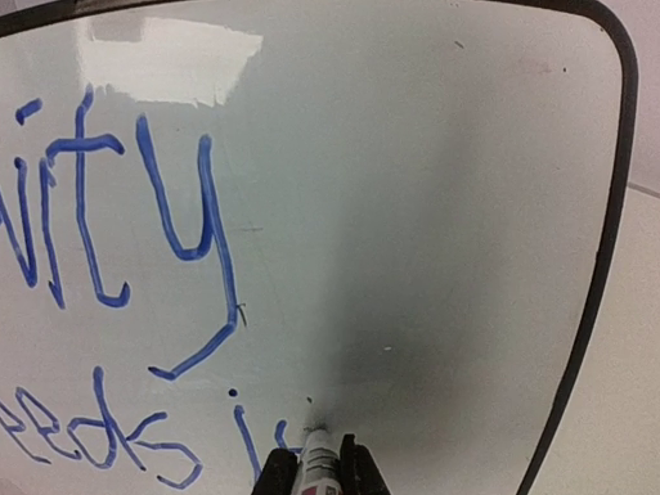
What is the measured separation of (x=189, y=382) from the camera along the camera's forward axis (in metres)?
0.13

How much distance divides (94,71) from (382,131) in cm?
7.4

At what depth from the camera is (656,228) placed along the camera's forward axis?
0.34 meters

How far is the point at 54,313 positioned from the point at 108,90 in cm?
7.3

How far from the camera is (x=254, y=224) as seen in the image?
0.11 meters

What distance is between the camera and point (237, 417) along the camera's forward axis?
139mm

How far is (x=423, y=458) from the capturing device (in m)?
0.15

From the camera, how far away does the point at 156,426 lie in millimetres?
141

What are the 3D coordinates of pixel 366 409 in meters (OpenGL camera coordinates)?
(0.012, -0.053, -0.138)

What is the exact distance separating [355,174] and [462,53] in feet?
0.13

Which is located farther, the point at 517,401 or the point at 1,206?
the point at 517,401

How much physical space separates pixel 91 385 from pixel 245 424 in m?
0.06

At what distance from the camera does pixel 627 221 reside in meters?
0.34

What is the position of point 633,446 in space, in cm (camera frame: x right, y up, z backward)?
(18.8, -12.2, -21.1)

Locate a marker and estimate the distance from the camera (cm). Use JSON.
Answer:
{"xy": [317, 480], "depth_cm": 7.6}

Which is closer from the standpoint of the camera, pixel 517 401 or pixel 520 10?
pixel 520 10

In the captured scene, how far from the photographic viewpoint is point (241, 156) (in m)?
0.11

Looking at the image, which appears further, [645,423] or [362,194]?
[645,423]
